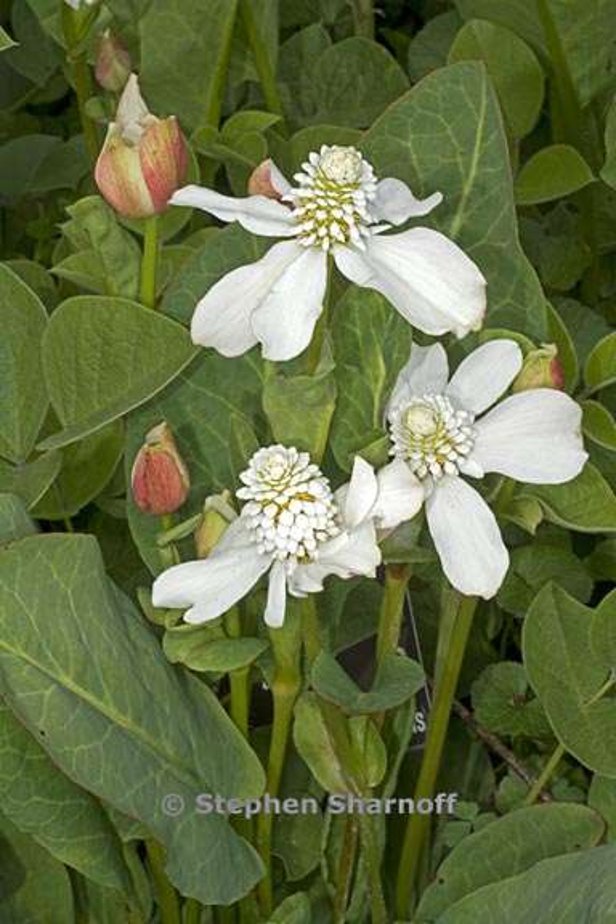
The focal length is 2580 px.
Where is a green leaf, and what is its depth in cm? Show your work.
Position in the image: (466, 178)
Endpoints: (421, 82), (533, 336)
Size in the image = √((533 − 421)² + (336 − 82)²) = 278 px
Physical size ≈ 4.1 cm
Distance = focal length × physical size / size in the image = 2580 × 4.1 / 278 = 38.1 cm
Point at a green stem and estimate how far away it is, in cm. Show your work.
Position in the image: (435, 741)
Endpoints: (400, 915), (464, 597)
Size in the image = √((464 − 400)² + (915 − 597)²) = 324 px
Physical size ≈ 4.7 cm
Distance = focal length × physical size / size in the image = 2580 × 4.7 / 324 = 37.4 cm
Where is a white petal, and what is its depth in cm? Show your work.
Position in the image: (421, 279)
Endpoints: (337, 247), (485, 310)
Size in the image = √((485 − 337)² + (310 − 247)²) = 161 px
Physical size ≈ 2.1 cm
Distance = focal length × physical size / size in the image = 2580 × 2.1 / 161 = 33.7 cm
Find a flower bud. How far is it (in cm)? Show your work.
Position in the image: (140, 158)
Endpoints: (135, 76), (140, 217)
Size in the image = √((140 − 135)² + (217 − 76)²) = 141 px
Physical size ≈ 2.0 cm
Distance = focal length × physical size / size in the image = 2580 × 2.0 / 141 = 36.6 cm
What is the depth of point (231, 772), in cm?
36.5
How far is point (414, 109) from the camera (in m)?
0.38
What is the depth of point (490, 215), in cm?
37.9
